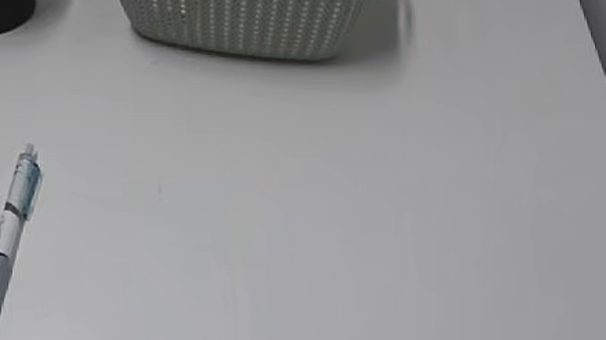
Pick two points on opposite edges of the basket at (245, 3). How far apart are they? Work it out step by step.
Actual size ≈ 16.8 cm
Edges: (124, 12), (361, 12)
Size in pixels = 361 − 124 = 237 px
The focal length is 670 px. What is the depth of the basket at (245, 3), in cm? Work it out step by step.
Distance from the camera = focal length × actual size ÷ size in pixels = 670 × 16.8 ÷ 237 = 47.5 cm
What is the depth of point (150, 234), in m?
0.403
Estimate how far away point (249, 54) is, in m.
0.496
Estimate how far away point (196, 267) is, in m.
0.390
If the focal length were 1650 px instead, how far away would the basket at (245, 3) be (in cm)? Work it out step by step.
Distance from the camera = focal length × actual size ÷ size in pixels = 1650 × 16.8 ÷ 237 = 117.0 cm
